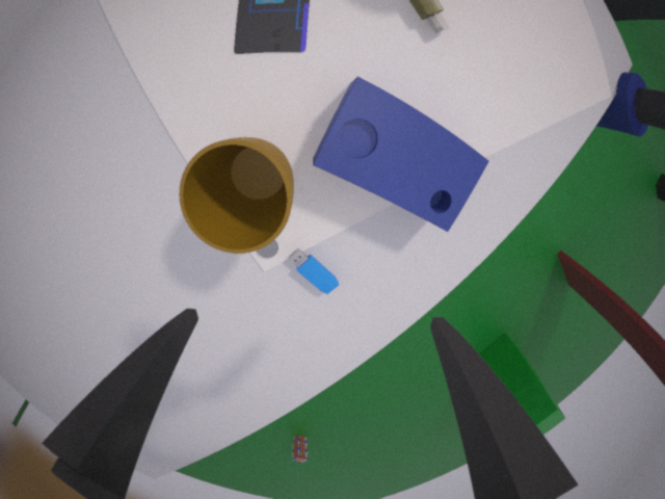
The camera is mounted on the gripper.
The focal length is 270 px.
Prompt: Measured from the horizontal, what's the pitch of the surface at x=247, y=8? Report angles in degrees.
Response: 0

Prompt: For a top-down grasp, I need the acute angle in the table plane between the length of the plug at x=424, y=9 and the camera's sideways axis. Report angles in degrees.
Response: 58

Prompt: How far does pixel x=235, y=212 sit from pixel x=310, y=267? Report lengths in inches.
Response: 3.2

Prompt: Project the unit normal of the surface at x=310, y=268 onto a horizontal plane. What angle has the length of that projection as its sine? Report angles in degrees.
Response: 1

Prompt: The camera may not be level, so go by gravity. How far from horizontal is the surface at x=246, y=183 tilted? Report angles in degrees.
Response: 0

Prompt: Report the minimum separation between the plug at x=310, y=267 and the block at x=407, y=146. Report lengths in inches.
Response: 2.9

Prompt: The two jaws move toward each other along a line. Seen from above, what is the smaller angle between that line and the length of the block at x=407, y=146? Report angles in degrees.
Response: 25

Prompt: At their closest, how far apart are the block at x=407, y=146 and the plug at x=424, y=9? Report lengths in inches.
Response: 2.9

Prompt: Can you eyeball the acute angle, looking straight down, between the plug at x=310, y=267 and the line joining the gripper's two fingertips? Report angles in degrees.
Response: 47

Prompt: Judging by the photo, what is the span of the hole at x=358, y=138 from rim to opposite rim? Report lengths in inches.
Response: 1.0

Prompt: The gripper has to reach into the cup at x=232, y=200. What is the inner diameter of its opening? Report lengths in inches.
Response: 2.3

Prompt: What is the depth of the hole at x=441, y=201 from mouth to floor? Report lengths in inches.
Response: 0.7

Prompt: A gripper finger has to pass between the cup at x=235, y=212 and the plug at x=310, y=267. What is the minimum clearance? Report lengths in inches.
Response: 1.8

